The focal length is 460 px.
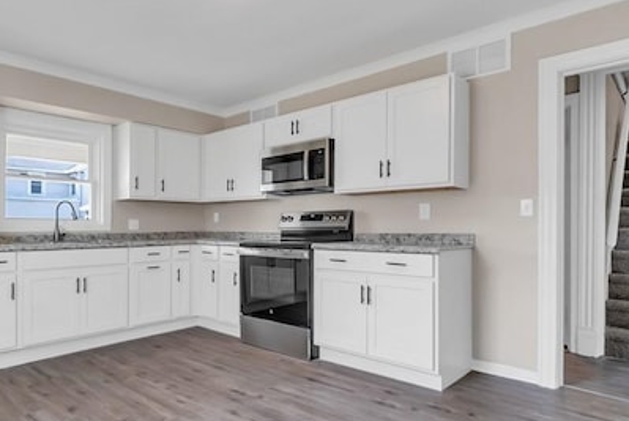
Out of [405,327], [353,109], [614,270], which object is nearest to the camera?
[405,327]

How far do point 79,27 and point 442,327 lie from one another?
323 cm

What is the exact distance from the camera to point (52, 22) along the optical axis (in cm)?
306

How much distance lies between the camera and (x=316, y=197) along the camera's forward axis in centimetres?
453

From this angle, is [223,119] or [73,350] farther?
[223,119]

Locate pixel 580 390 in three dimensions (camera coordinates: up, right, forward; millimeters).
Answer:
(-1196, 1715, 3226)

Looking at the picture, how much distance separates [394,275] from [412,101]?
1308 millimetres

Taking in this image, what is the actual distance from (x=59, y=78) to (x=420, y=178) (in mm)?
3173

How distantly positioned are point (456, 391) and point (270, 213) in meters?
2.59

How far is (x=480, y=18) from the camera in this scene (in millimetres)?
3501

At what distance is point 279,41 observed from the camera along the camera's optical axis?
3.64 meters

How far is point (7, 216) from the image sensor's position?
367 centimetres

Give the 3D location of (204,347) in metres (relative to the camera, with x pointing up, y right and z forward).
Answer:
(-1.23, -0.99, 3.91)

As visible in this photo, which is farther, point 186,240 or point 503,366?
point 186,240

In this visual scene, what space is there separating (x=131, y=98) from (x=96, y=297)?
6.73ft

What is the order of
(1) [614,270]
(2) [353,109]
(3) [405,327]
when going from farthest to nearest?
(1) [614,270]
(2) [353,109]
(3) [405,327]

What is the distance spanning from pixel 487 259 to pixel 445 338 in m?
0.75

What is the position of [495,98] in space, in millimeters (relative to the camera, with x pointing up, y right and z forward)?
(771, 1245, 3625)

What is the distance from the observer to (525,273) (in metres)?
3.41

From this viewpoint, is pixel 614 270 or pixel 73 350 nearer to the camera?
pixel 73 350

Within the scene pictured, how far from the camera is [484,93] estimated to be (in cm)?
367

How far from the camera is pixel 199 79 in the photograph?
14.5 ft

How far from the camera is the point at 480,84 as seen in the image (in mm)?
3706
